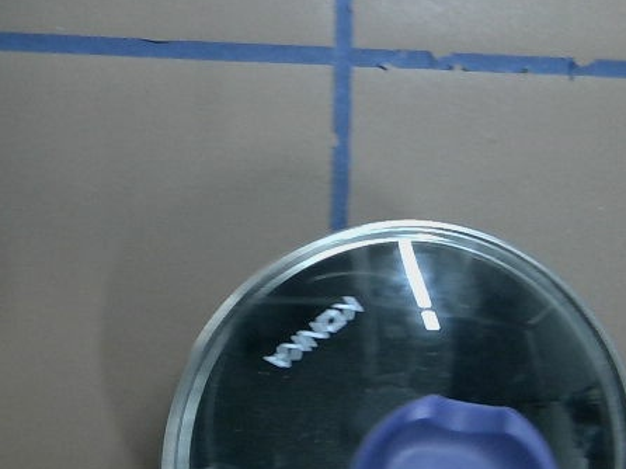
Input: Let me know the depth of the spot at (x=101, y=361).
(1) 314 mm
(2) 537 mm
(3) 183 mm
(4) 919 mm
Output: (1) 314 mm
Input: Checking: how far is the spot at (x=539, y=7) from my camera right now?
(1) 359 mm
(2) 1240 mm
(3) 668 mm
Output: (1) 359 mm
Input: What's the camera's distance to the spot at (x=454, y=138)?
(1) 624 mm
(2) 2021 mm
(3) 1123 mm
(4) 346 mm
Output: (4) 346 mm
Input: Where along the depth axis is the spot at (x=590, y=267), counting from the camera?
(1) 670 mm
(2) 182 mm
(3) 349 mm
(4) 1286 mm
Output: (3) 349 mm
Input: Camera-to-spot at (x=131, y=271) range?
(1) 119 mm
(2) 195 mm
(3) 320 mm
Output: (3) 320 mm
